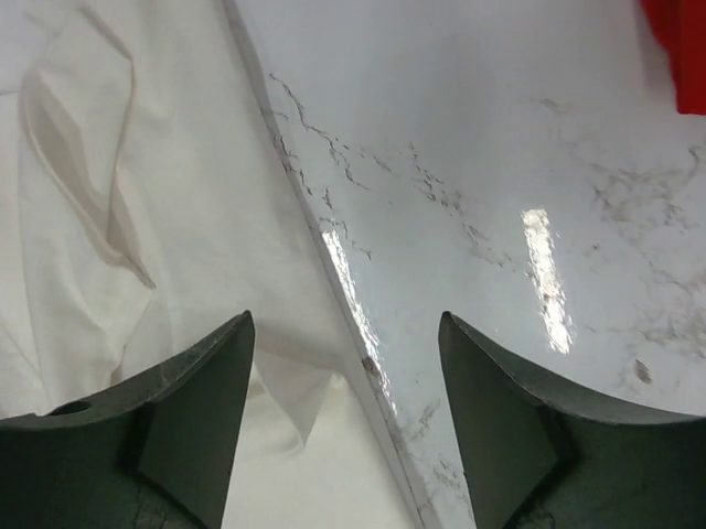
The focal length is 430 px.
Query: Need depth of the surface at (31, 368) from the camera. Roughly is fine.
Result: about 30 centimeters
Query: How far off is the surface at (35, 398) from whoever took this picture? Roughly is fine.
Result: about 30 centimeters
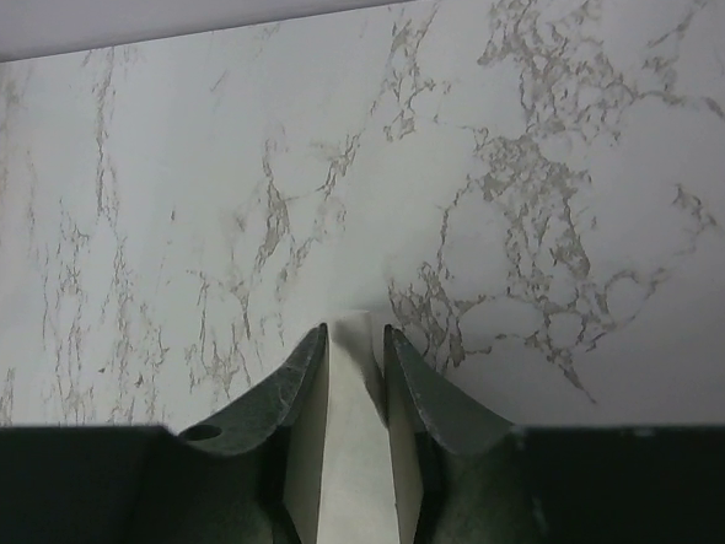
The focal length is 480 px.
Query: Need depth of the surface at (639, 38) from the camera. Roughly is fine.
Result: about 12 centimeters
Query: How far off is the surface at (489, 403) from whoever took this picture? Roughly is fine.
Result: about 13 centimeters
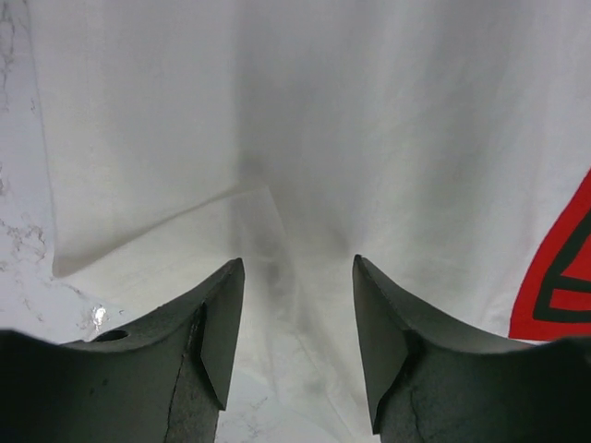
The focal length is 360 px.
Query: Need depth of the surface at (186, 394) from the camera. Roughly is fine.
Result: about 8 centimeters
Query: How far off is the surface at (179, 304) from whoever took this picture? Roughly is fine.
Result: about 10 centimeters
